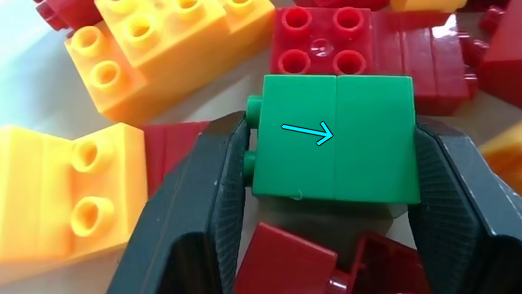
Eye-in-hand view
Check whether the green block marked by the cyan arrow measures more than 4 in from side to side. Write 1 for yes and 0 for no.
0
